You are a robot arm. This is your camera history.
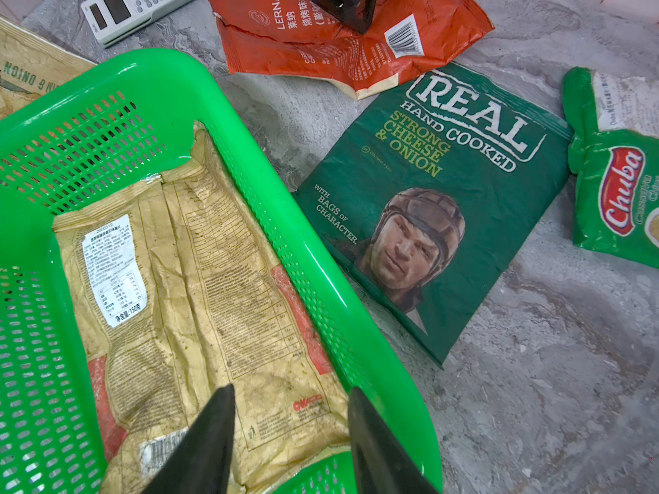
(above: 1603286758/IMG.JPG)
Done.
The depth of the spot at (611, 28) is 35.3 centimeters.
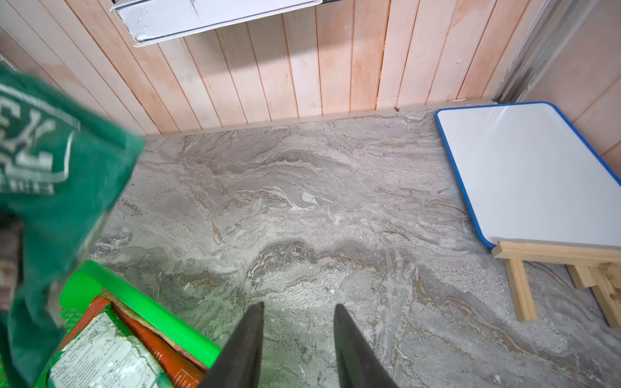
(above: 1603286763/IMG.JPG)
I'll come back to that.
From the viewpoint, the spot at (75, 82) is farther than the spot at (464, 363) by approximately 31.7 centimeters.
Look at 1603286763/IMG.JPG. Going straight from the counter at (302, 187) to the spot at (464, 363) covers 32.5 centimeters.
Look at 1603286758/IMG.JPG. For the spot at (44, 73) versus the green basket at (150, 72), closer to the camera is the green basket at (150, 72).
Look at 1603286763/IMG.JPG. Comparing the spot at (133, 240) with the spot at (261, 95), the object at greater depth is the spot at (261, 95).
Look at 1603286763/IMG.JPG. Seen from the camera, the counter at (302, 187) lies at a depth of 43.4 centimeters.
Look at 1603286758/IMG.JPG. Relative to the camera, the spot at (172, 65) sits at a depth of 21.1 centimeters.
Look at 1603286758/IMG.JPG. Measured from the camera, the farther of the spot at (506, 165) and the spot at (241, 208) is the spot at (506, 165).
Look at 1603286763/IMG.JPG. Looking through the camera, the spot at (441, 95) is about 50.7 centimeters away.
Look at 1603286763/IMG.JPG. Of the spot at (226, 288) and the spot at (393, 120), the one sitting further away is the spot at (393, 120).
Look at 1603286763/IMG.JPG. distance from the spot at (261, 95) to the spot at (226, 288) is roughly 42.1 centimeters
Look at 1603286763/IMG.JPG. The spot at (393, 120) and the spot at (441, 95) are 13.0 centimeters apart.
